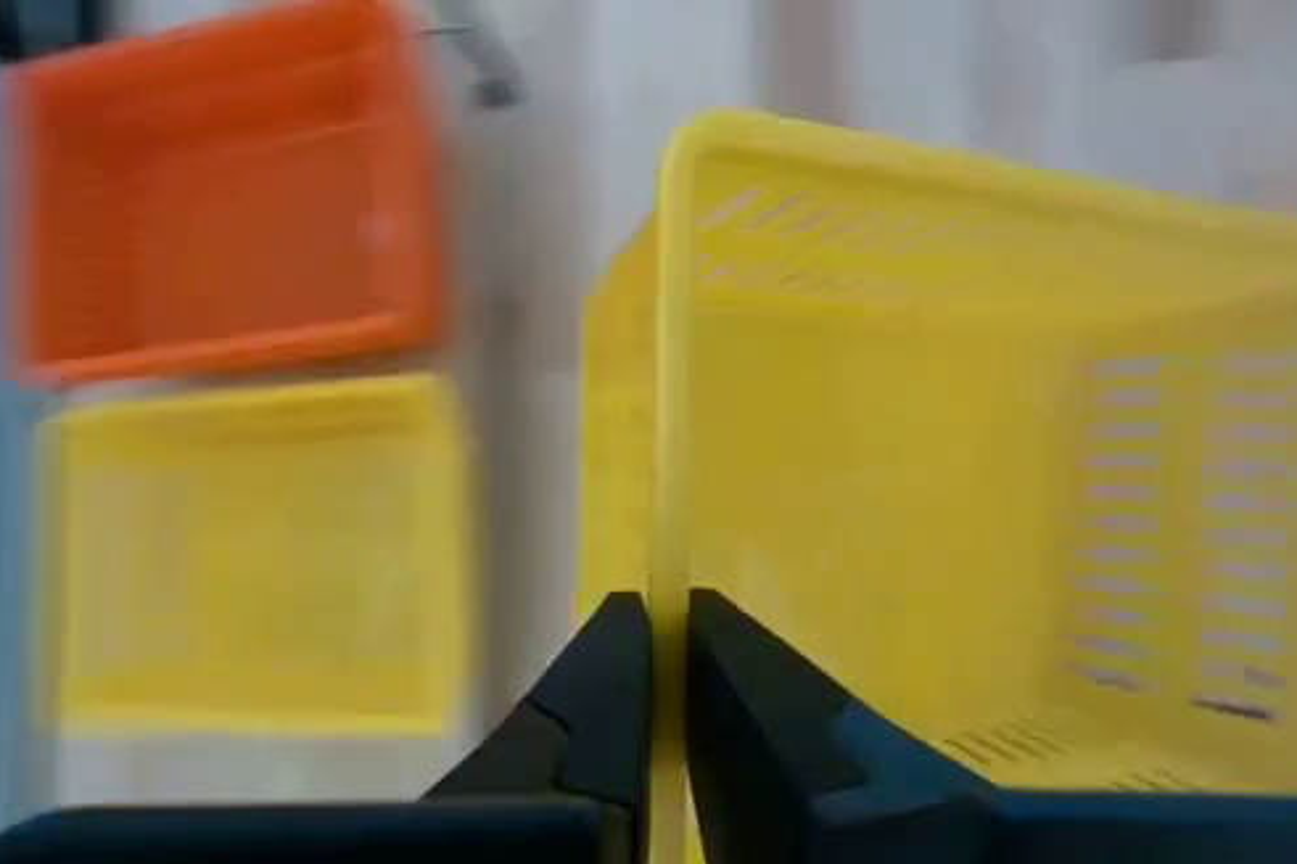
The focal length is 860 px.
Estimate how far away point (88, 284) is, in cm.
32.4
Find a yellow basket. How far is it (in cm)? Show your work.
Position in the image: (260, 609)
Edges: (51, 554), (468, 554)
Apparent size = 468 - 51 = 417 px
Real size ~ 15.6 cm
Distance from the camera = focal length * real size / apparent size = 860 * 15.6 / 417 = 32.2 cm
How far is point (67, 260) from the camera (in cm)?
31.6
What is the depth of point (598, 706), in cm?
7.4
